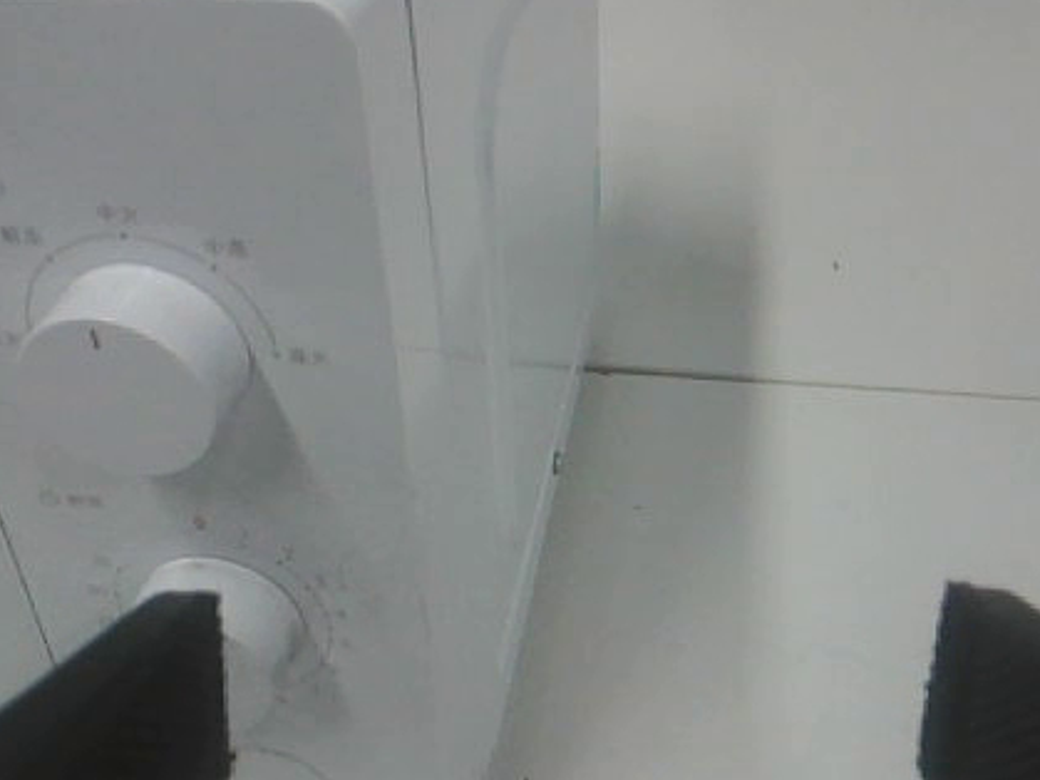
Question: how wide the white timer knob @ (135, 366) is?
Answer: About 3.5 cm across.

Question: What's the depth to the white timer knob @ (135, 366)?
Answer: 21.9 cm from the camera.

